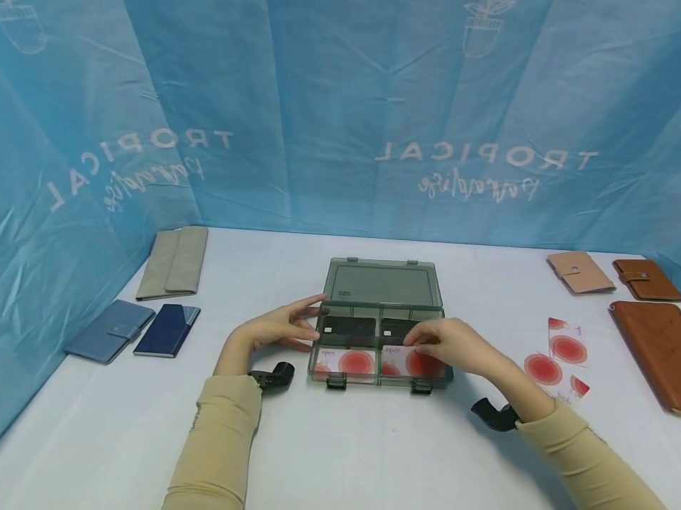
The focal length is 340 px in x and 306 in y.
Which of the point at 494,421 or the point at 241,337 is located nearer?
the point at 494,421

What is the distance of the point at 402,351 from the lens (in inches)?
18.48

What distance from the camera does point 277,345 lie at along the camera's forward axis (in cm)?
54.5

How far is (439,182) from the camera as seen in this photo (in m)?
0.633

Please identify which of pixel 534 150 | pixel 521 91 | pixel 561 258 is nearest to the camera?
pixel 521 91

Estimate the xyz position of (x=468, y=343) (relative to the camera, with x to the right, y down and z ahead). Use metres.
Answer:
(0.149, 0.115, 0.390)

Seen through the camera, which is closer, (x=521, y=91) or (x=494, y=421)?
(x=494, y=421)

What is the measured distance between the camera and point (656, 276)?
1.981 feet

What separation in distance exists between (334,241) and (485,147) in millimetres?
350

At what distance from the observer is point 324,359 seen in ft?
1.688

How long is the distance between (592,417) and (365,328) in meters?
0.336

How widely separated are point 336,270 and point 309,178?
0.653 feet

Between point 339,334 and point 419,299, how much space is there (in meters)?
0.150

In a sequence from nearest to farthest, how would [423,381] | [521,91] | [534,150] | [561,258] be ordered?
[423,381]
[521,91]
[534,150]
[561,258]

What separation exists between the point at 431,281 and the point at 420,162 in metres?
0.239

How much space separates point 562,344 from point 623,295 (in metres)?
0.193

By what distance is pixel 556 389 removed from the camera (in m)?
0.471

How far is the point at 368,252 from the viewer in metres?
0.691

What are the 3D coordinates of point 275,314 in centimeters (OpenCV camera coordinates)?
(-9.4, 9.6, 50.5)

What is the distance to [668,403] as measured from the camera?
43.7cm

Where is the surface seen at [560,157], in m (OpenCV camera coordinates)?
(0.370, -0.183, 0.554)

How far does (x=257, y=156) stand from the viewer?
2.086 feet

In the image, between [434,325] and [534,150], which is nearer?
[434,325]
